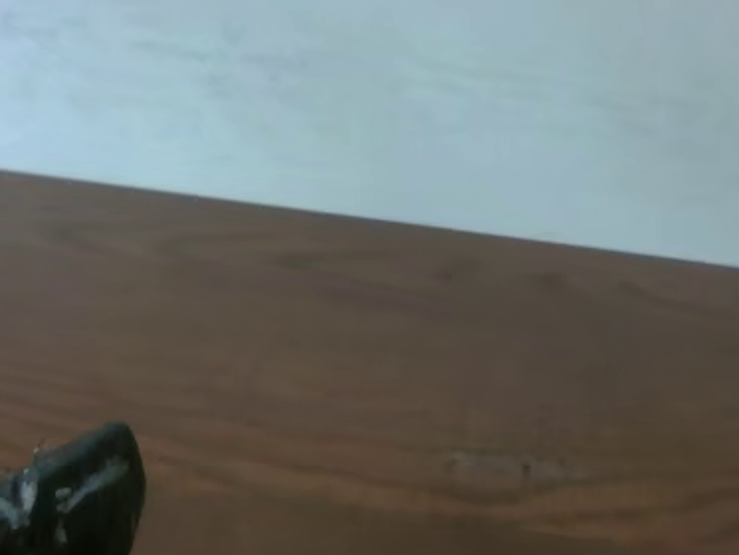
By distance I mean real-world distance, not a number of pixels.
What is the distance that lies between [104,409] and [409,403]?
0.180m

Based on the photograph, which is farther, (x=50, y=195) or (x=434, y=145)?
(x=50, y=195)

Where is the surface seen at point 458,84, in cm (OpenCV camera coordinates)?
(7.9, -17.0, 55.5)

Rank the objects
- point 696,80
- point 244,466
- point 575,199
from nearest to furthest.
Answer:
point 244,466
point 696,80
point 575,199

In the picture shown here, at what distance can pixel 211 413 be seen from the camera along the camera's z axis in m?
0.400

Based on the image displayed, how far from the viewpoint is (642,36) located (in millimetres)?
511

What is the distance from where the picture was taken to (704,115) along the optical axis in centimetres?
53.1

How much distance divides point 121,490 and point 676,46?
1.822 feet

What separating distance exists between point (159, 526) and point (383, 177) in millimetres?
369

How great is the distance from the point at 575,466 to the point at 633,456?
0.040 m

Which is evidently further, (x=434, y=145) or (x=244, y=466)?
(x=434, y=145)

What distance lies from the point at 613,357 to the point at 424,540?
221 mm

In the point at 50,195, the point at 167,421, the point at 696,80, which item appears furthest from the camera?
the point at 50,195

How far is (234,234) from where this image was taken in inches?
23.81

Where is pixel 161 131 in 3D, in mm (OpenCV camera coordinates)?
(-193, -138, 624)

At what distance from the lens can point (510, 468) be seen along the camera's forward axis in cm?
36.9

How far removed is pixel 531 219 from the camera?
60.2 cm

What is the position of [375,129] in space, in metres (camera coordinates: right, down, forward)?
(0.007, -0.135, 0.587)

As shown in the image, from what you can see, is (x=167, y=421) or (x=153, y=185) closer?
(x=167, y=421)

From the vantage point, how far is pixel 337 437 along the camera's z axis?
387mm

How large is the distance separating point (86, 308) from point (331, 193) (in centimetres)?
23.7

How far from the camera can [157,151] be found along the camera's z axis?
63.4 centimetres

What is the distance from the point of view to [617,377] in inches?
17.64
